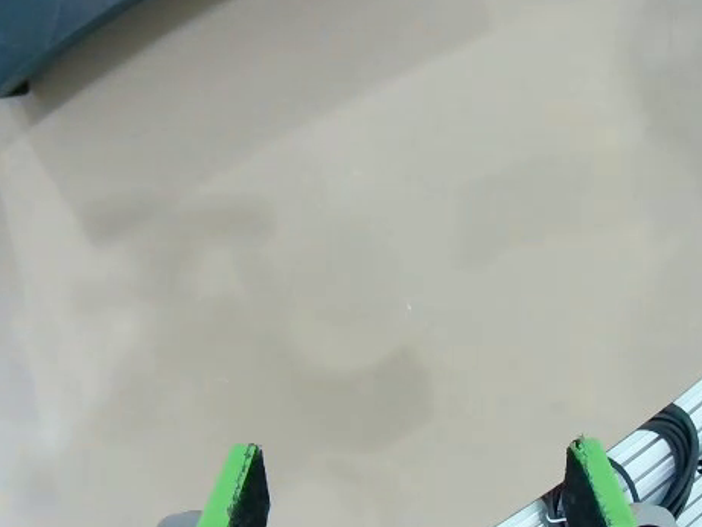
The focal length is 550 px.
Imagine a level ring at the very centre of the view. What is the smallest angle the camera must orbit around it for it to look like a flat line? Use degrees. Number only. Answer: 79
